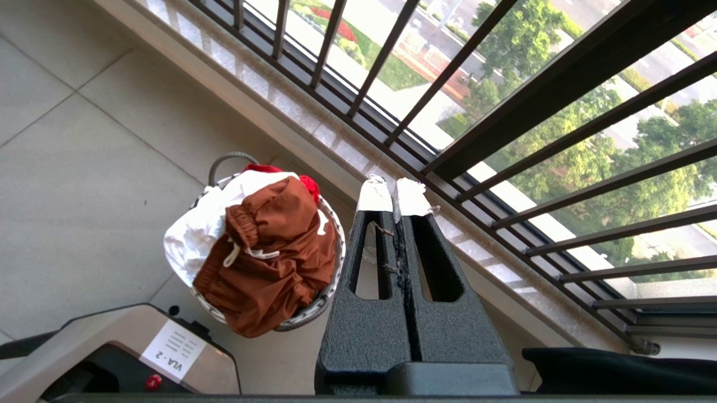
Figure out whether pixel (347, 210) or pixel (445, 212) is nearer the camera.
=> pixel (445, 212)
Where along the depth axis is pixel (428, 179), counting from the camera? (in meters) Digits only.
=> 1.05
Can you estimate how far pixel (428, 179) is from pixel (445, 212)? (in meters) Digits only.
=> 0.14
